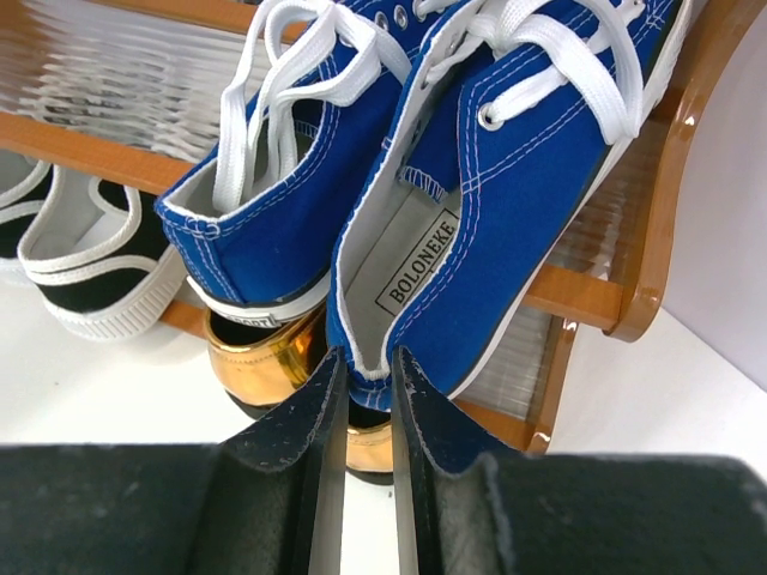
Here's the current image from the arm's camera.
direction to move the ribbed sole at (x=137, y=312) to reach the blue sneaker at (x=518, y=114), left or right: right
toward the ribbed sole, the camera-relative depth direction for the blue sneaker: farther
